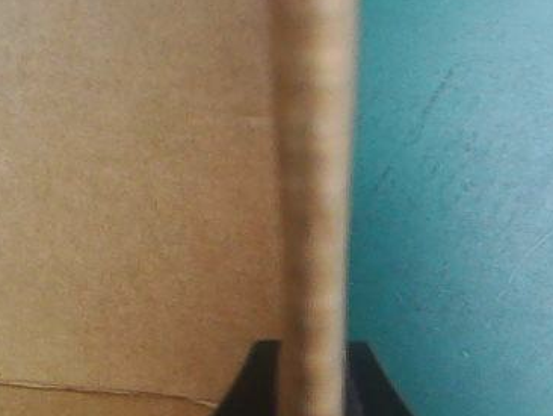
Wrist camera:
Calculate the distance from point (475, 49) to point (535, 141). Use centimetres. Just the number.
5.2
Find the depth of point (528, 265). Use centimetres. Just the number.
32.9
What distance is point (393, 292) from the camera at in centimetres? Just the number.
34.2
Estimate the distance between the camera and point (426, 83). Use centimetres. Just the number.
35.1
If you stretched a string from point (528, 265) straight to point (393, 292), how long would it be in centimetres? Just the number.
6.1
Give me the depth of point (449, 180). Use centimetres. Just the number.
34.2
I'd like the distance from the camera to point (475, 49). Use centimetres. Just the number.
34.7
